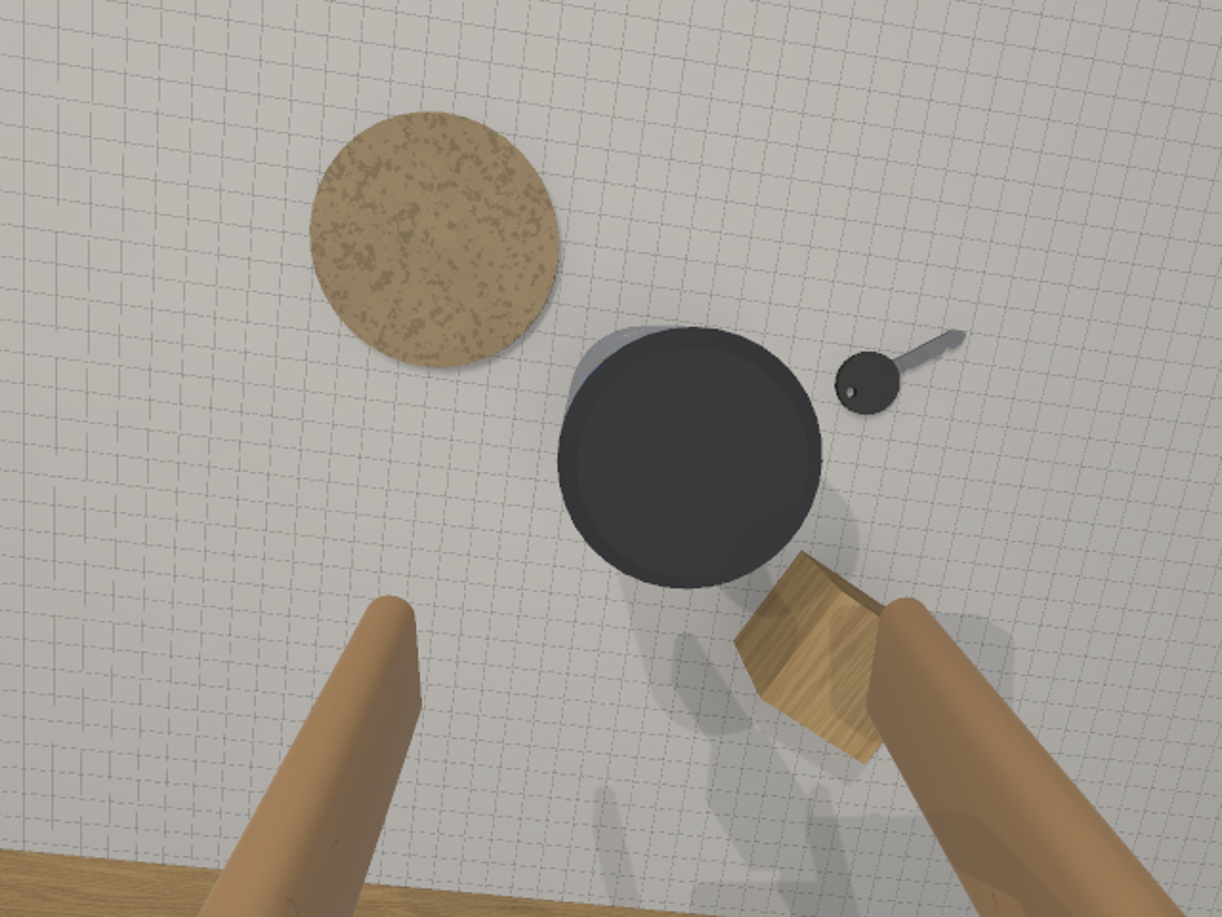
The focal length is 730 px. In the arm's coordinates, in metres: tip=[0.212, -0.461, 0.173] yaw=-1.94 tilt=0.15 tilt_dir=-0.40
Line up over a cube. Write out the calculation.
Cube: pixel (816, 654)
Going straight down, the gripper lands at: (610, 462)
Error right in the picture ≈ 0.069 m
Error up in the picture ≈ -0.057 m
Picture right, in the arm's axes = (cos(yaw), sin(yaw)) = (cos(-1.94), sin(-1.94)) = (-0.361, -0.933)
Picture up, in the arm's axes = (-sin(yaw), cos(yaw)) = (0.933, -0.361)
Move = error right * picture right + error up * picture up = 0.069 * (-0.361, -0.933) + (-0.057) * (0.933, -0.361) = (-0.078, -0.044) m
New position = tip + move = (0.212, -0.461) + (-0.078, -0.044) = (0.134, -0.505) m
Distance to move = sqrt((-0.078)^2 + (-0.044)^2) = 0.090 m
Lined up already (within 0.02 m)? 0.090 >= 0.02, so no
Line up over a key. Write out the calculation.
Key: pixel (884, 373)
Going straight down, the gripper lands at: (610, 462)
Error right in the picture ≈ 0.102 m
Error up in the picture ≈ 0.035 m
Picture right, in the arm's axes = (cos(yaw), sin(yaw)) = (cos(-1.94), sin(-1.94)) = (-0.361, -0.933)
Picture up, in the arm's axes = (-sin(yaw), cos(yaw)) = (0.933, -0.361)
Move = error right * picture right + error up * picture up = 0.102 * (-0.361, -0.933) + 0.035 * (0.933, -0.361) = (-0.004, -0.108) m
New position = tip + move = (0.212, -0.461) + (-0.004, -0.108) = (0.208, -0.569) m
Distance to move = sqrt((-0.004)^2 + (-0.108)^2) = 0.108 m
Lined up already (within 0.02 m)? 0.108 >= 0.02, so no
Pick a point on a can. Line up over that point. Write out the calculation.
Can: pixel (686, 453)
Going straight down, the gripper lands at: (610, 462)
Error right in the picture ≈ 0.010 m
Error up in the picture ≈ 0.026 m
Picture right, in the arm's axes = (cos(yaw), sin(yaw)) = (cos(-1.94), sin(-1.94)) = (-0.361, -0.933)
Picture up, in the arm's axes = (-sin(yaw), cos(yaw)) = (0.933, -0.361)
Move = error right * picture right + error up * picture up = 0.010 * (-0.361, -0.933) + 0.026 * (0.933, -0.361) = (0.021, -0.019) m
New position = tip + move = (0.212, -0.461) + (0.021, -0.019) = (0.233, -0.480) m
Distance to move = sqrt(0.021^2 + (-0.019)^2) = 0.028 m
Lined up already (within 0.02 m)? 0.028 >= 0.02, so no
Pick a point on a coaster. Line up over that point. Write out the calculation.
Coaster: pixel (434, 239)
Going straight down, the gripper lands at: (610, 462)
Error right in the picture ≈ -0.063 m
Error up in the picture ≈ 0.080 m
Picture right, in the arm's axes = (cos(yaw), sin(yaw)) = (cos(-1.94), sin(-1.94)) = (-0.361, -0.933)
Picture up, in the arm's axes = (-sin(yaw), cos(yaw)) = (0.933, -0.361)
Move = error right * picture right + error up * picture up = -0.063 * (-0.361, -0.933) + 0.080 * (0.933, -0.361) = (0.097, 0.030) m
New position = tip + move = (0.212, -0.461) + (0.097, 0.030) = (0.309, -0.431) m
Distance to move = sqrt(0.097^2 + 0.030^2) = 0.102 m
Lined up already (within 0.02 m)? 0.102 >= 0.02, so no
